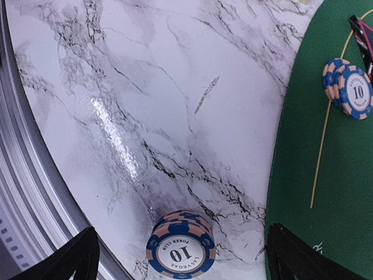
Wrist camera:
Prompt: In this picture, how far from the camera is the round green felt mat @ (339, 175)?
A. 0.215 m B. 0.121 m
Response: B

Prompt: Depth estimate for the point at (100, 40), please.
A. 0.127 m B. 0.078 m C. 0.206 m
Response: A

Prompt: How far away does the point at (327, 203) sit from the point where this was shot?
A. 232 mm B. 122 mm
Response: B

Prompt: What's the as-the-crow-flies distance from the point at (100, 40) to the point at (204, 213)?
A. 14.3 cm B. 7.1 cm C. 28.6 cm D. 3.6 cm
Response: A

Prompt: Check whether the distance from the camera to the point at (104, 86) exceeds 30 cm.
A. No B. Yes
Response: A

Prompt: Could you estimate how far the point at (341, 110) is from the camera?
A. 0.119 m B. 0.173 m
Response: A

